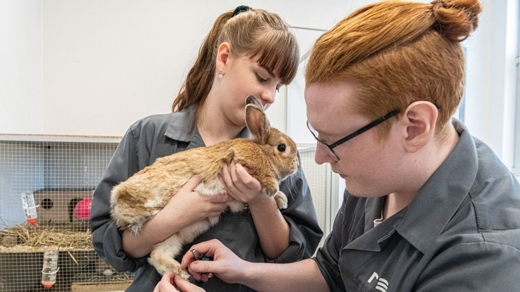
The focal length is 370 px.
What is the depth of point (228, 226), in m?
0.70
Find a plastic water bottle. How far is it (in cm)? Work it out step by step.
Pixel: (49, 268)
Edge pixels: (47, 287), (51, 250)
Size in pixels = sqrt((51 - 47)**2 + (287 - 250)**2) = 37 px
Real size ~ 12.1 cm
Distance from the camera = focal length * real size / size in pixels = 370 * 12.1 / 37 = 121.0 cm
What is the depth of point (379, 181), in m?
0.50
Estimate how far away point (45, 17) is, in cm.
160.1
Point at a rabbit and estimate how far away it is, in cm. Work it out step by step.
Pixel: (207, 167)
Edge pixels: (118, 226), (286, 136)
Size in pixels = sqrt((286 - 118)**2 + (226 - 136)**2) = 191 px
Real size ~ 34.9 cm
Distance from the camera = focal length * real size / size in pixels = 370 * 34.9 / 191 = 67.6 cm
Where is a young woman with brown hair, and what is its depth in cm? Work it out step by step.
Pixel: (209, 122)
Edge pixels: (150, 289), (263, 10)
Size in pixels = sqrt((263 - 150)**2 + (289 - 10)**2) = 301 px
Real size ~ 58.2 cm
Distance from the camera = focal length * real size / size in pixels = 370 * 58.2 / 301 = 71.5 cm
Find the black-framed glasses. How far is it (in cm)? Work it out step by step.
Pixel: (349, 135)
Edge pixels: (321, 144), (399, 110)
Size in pixels = sqrt((399 - 321)**2 + (144 - 110)**2) = 85 px
Real size ~ 11.3 cm
Distance from the camera = focal length * real size / size in pixels = 370 * 11.3 / 85 = 49.2 cm
